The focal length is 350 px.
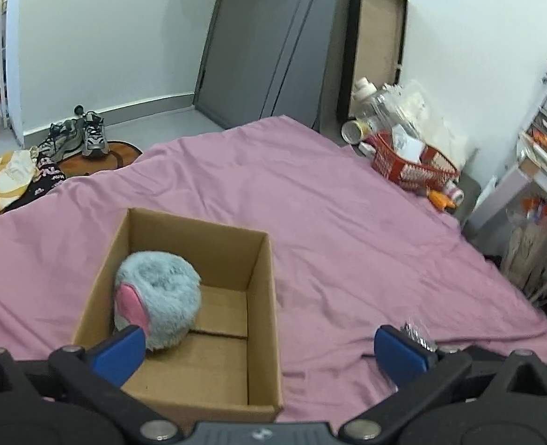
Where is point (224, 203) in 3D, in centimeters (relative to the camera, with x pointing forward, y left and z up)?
(51.7, 7.2, 2.9)

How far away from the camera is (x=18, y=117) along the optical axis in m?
1.068

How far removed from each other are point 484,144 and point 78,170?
1.393m

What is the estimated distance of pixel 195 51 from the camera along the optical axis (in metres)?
1.531

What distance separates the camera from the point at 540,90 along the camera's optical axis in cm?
75.7

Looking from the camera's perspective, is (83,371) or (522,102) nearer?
(83,371)

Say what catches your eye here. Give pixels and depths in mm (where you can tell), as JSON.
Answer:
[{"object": "red basket", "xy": [415, 162], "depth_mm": 742}, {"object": "pink bedsheet", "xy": [336, 223], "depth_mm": 552}, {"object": "pink ear", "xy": [133, 307], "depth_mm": 284}, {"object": "open cardboard box", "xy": [261, 289]}]

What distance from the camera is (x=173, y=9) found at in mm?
1268

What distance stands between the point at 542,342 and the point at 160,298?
0.660 metres

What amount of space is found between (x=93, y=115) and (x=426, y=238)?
1.234m

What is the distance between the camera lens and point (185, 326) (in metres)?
0.298

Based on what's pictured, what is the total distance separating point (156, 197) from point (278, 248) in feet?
0.624

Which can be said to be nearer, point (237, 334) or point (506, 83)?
point (237, 334)

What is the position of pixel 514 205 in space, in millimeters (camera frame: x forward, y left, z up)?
(879, -736, 64)

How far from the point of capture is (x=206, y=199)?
0.510 metres

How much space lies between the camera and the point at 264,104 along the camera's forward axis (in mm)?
1480

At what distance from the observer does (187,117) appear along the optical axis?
1.652 metres

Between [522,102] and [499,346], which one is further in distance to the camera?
[522,102]
